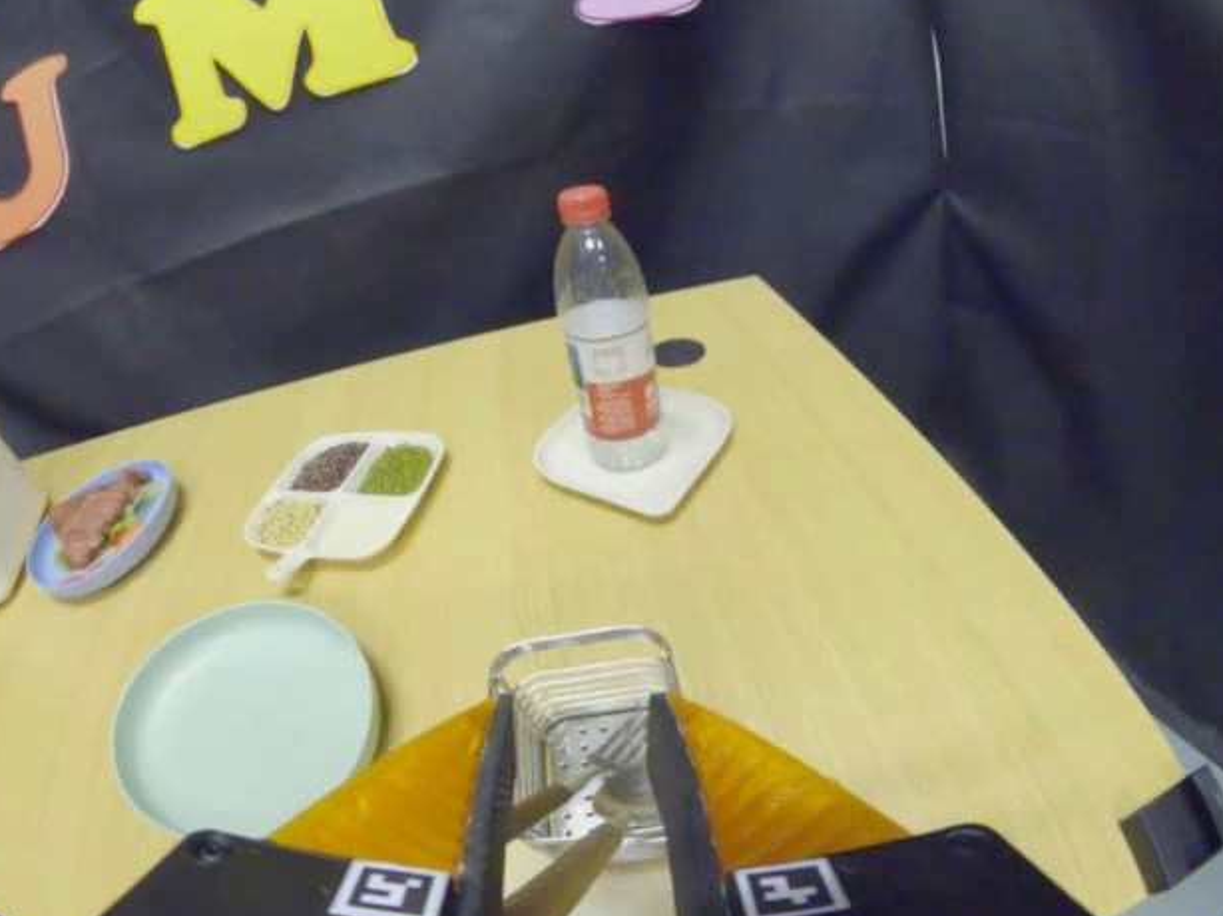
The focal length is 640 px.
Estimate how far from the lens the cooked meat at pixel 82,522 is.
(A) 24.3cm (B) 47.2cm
(B) 47.2cm
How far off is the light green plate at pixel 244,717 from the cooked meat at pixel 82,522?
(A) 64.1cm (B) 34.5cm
(B) 34.5cm
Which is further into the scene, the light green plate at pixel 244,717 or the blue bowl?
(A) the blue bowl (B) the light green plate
(A) the blue bowl
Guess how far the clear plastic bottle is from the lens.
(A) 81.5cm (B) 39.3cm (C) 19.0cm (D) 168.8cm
(B) 39.3cm
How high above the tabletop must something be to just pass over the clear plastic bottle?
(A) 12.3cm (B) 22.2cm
(B) 22.2cm
